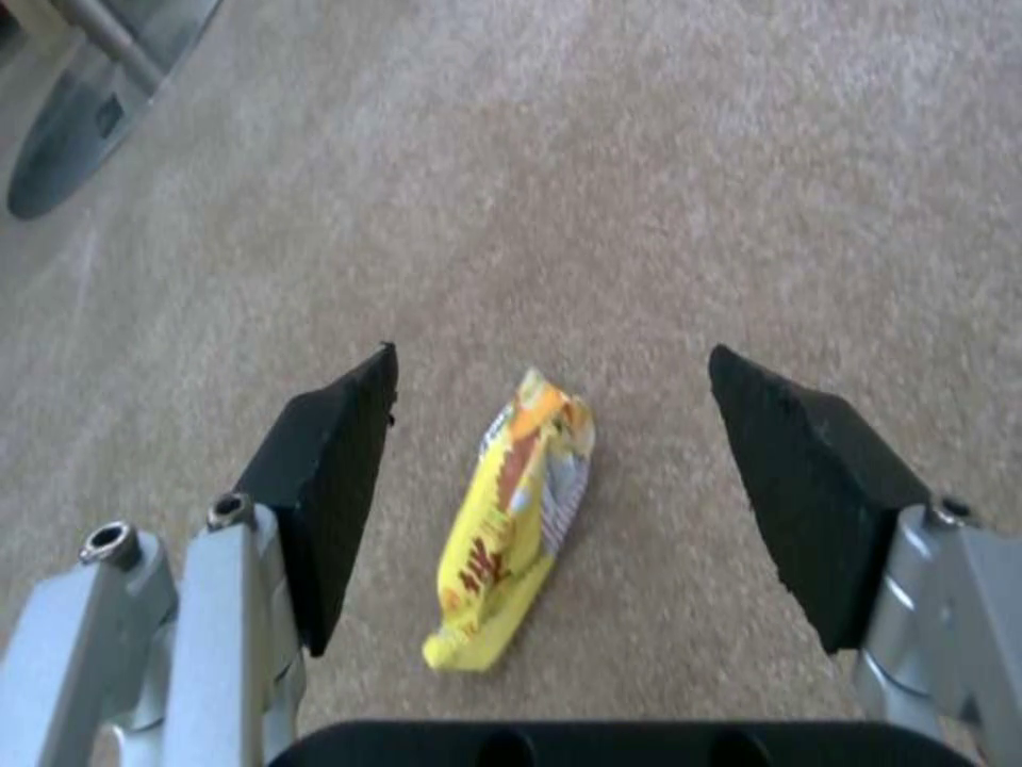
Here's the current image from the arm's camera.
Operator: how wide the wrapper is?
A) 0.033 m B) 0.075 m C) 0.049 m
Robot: C) 0.049 m
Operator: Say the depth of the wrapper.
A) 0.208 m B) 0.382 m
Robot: A) 0.208 m
